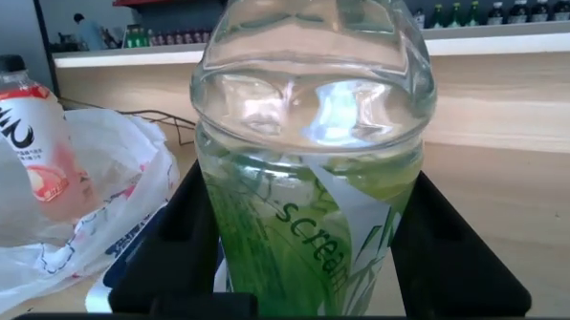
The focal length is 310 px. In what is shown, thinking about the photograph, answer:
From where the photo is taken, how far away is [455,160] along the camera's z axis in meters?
0.46

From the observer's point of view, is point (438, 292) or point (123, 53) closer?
point (438, 292)

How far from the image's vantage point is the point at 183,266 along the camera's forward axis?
72mm

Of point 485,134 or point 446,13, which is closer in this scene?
point 485,134

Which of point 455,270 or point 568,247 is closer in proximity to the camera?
point 455,270

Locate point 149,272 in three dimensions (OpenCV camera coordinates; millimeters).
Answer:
(-31, 25, 70)

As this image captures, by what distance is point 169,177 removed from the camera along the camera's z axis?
15.90 inches

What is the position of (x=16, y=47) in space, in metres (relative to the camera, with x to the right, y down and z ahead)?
(-0.547, -0.230, 0.623)

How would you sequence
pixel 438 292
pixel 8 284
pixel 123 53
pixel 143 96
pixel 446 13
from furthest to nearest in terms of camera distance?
pixel 446 13, pixel 143 96, pixel 123 53, pixel 8 284, pixel 438 292

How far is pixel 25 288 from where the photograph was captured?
0.28m

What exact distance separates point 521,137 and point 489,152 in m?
0.05

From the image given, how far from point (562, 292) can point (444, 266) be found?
0.28 metres

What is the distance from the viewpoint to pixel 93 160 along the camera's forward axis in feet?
1.49

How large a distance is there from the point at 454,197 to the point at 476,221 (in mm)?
46

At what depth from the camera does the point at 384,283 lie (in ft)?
0.94

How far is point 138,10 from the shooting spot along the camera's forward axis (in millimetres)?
2178

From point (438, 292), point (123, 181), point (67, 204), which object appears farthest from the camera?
point (123, 181)

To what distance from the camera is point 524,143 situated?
1.507 ft

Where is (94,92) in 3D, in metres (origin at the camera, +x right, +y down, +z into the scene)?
(-0.503, -0.179, 0.812)

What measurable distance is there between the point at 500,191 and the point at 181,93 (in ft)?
2.01

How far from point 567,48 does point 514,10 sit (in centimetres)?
150.0

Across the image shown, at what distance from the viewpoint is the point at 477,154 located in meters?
0.47
